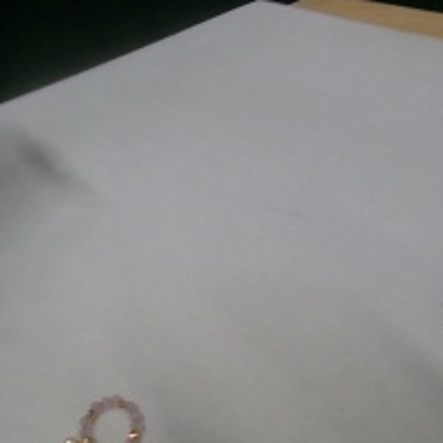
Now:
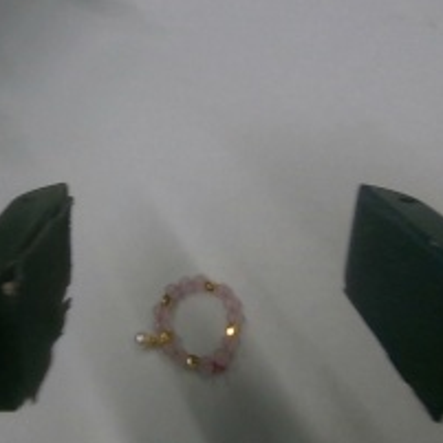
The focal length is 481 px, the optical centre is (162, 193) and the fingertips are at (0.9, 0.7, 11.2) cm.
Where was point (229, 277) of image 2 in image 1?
[137, 397]
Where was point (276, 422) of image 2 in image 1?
out of view
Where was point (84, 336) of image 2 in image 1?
[27, 441]
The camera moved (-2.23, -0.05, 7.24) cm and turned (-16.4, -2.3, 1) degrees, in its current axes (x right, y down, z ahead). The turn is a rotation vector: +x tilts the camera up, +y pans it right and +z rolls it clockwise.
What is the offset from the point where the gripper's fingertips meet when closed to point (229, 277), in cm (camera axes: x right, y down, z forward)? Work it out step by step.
In image 1: (137, 397)
Lens distortion: small
Corrected for the turn = (137, 397) rotated by (16.4, 2.3, -1) degrees = (160, 249)
Parallax in x = 160 - 229 = -69 px
Pixels from centre = 160 - 162 = -2 px
Depth = (focal length * move right - pixels from centre * move ahead) / parallax = (481 * (-2.23) - (-2) * 7.24) / (-69) = (-1072.63 - (-14.48)) / (-69) = -1058.15 / (-69) = 15.3 cm
Right of the camera = (x - centre x) * depth / focal length = (229 - 162) * 15.3 / 481 = 2.1 cm
Down from the camera = (y - centre y) * depth / focal length = (277 - 193) * 15.3 / 481 = 2.7 cm
From the fingertips = (right, down, depth) - fingertips = (2.1, 2.7, 15.3) - (0.9, 0.7, 11.2) = (1.2, 2.0, 4.1) cm
Between the fingers? no
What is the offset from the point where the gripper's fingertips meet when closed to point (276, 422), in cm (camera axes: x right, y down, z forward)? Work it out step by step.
In image 1: out of view, so can't triangulate
Depth: about 12.3 cm
Right of the camera = (x - centre x) * depth / focal length = (276 - 162) * 12.3 / 481 = 2.9 cm
Down from the camera = (y - centre y) * depth / focal length = (422 - 193) * 12.3 / 481 = 5.9 cm
From the fingertips = (right, down, depth) - fingertips = (2.9, 5.9, 12.3) - (0.9, 0.7, 11.2) = (2.0, 5.2, 1.1) cm
Between the fingers? no
